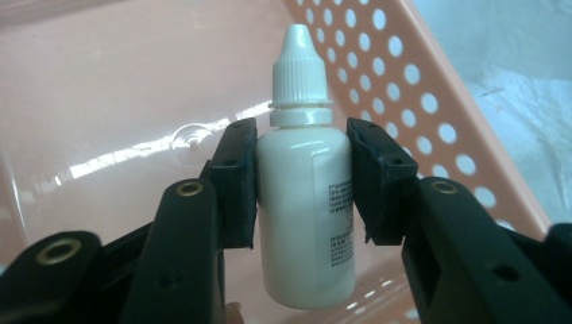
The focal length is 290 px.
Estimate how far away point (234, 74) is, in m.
0.190
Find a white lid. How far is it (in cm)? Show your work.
Pixel: (298, 69)
Edge pixels: (274, 66), (324, 66)
Apparent size = 324 − 274 = 50 px
Real size ≈ 1.4 cm
Depth = focal length × real size ÷ apparent size = 290 × 1.4 ÷ 50 = 8.1 cm
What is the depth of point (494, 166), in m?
0.110
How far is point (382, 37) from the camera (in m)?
0.136
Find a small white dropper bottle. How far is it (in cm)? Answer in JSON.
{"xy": [304, 150], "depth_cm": 7.6}
